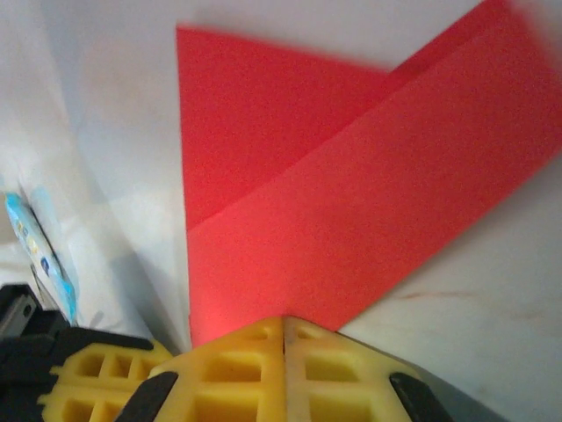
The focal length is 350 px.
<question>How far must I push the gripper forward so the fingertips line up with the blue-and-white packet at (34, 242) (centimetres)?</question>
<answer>about 23.9cm</answer>
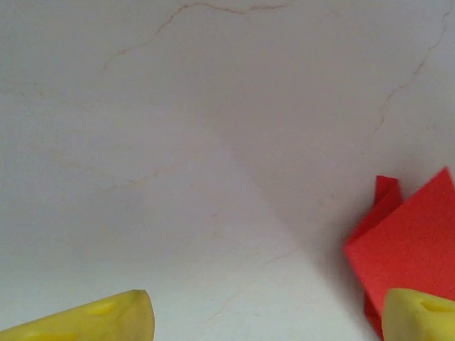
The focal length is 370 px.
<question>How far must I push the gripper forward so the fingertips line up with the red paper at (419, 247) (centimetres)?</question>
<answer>about 14.0cm</answer>
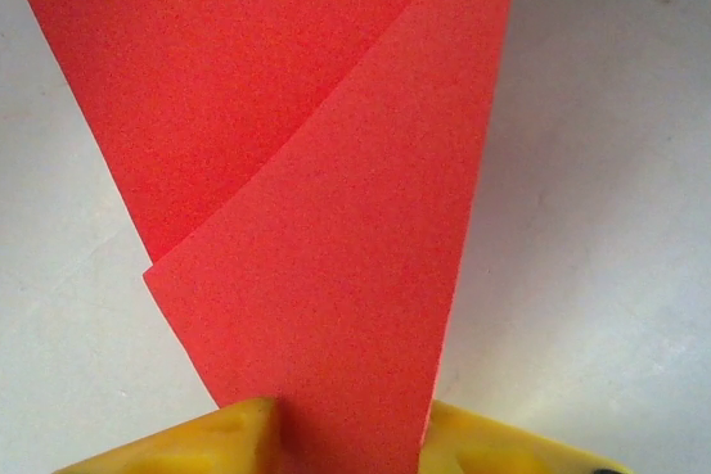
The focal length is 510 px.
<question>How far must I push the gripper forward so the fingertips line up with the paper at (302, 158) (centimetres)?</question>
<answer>about 2.2cm</answer>
